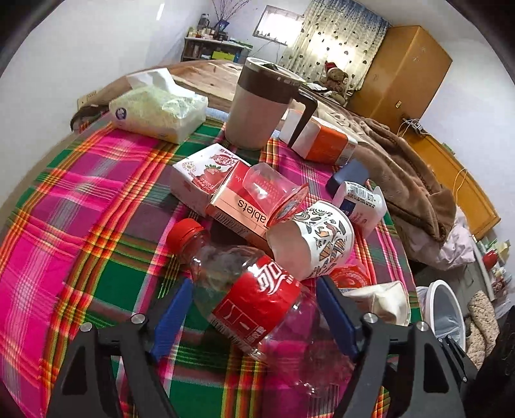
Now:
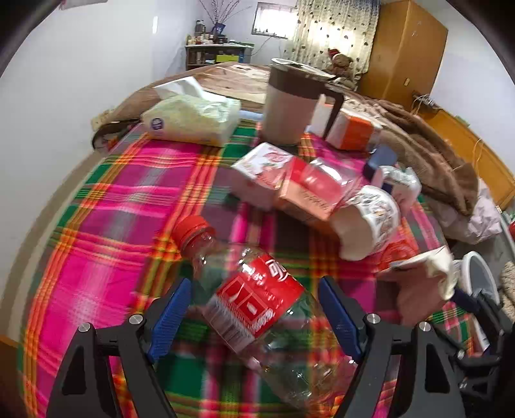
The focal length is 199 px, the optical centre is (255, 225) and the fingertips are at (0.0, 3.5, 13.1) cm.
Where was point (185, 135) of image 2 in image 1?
[145, 128]
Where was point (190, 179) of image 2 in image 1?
[135, 174]
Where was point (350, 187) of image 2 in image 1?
[295, 201]
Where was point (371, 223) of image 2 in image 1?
[312, 245]
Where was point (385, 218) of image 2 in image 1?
[331, 240]
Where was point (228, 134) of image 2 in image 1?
[187, 132]
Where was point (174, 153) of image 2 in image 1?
[129, 145]
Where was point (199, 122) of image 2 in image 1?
[159, 115]
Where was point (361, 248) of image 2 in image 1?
[296, 271]
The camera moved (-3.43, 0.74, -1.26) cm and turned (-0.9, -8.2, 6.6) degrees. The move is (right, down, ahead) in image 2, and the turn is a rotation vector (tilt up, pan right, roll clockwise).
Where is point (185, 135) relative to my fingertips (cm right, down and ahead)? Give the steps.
In image 1: (145, 128)
Lens distortion: too large to triangulate
Estimated depth ≈ 24.6 cm
Right of the camera ≈ -9.7 cm
Down from the camera ≈ -12.7 cm
Offset = (right, down, depth) - fingertips = (-9.7, -12.7, 24.6) - (0.0, 3.5, 13.1) = (-9.7, -16.2, 11.5) cm
Is that point where the fingertips would close? no
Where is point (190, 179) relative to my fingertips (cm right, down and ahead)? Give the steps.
In image 1: (135, 174)
Lens distortion: too large to triangulate
Estimated depth ≈ 21.5 cm
Right of the camera ≈ -7.5 cm
Down from the camera ≈ -5.3 cm
Offset = (right, down, depth) - fingertips = (-7.5, -5.3, 21.5) - (0.0, 3.5, 13.1) = (-7.5, -8.8, 8.4) cm
Is that point where the fingertips would close? no
